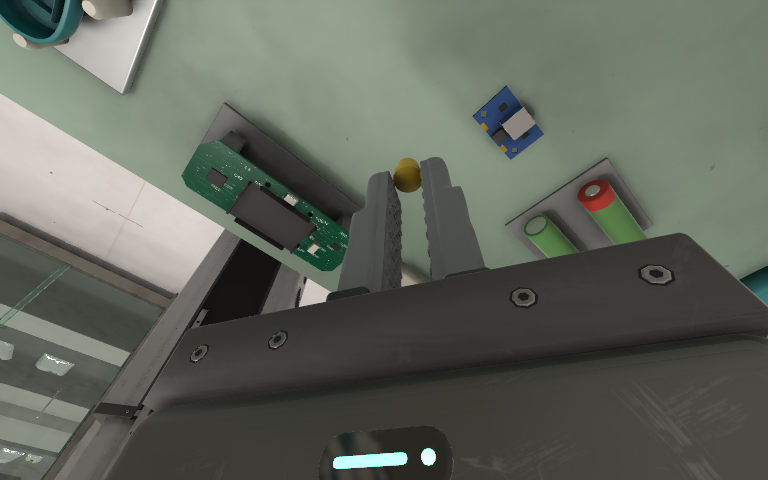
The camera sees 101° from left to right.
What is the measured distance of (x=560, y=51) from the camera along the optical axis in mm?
187

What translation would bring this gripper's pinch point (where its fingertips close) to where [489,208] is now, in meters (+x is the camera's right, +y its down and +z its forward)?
(0.073, 0.001, 0.108)

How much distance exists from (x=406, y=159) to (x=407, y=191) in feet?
0.050

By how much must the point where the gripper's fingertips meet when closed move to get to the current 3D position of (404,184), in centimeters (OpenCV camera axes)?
(-0.3, 0.1, -0.3)

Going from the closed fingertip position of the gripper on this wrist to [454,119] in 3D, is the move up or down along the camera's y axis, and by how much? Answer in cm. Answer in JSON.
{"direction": "up", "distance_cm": 5.4}

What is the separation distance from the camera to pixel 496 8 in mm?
176

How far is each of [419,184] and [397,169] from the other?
0.041ft

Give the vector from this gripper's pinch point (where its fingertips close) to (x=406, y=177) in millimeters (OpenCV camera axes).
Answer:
(-2, -2, -5)

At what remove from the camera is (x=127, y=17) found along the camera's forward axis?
18.0cm

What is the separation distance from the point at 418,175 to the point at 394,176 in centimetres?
1.1

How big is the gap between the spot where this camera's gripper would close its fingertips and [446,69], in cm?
9.4

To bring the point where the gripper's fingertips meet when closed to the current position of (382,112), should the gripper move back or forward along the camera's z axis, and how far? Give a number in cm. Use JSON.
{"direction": "forward", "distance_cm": 6.3}

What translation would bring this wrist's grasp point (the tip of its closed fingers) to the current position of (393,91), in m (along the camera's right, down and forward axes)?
(-0.006, -0.069, 0.055)

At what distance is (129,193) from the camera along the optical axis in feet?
4.231

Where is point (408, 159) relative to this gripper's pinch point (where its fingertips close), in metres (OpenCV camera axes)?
(-0.001, -0.011, 0.000)

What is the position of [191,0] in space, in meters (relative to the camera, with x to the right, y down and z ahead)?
(-0.108, -0.134, 0.179)

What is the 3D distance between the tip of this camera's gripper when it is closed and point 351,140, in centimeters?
9.5

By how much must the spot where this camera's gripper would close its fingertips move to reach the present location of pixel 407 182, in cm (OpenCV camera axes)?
(-0.1, 0.0, -0.3)

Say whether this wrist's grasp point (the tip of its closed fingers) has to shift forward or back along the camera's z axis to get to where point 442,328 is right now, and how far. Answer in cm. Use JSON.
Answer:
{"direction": "back", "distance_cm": 9.2}

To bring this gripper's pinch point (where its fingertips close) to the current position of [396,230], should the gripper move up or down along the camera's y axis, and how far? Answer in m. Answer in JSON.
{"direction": "down", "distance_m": 0.023}
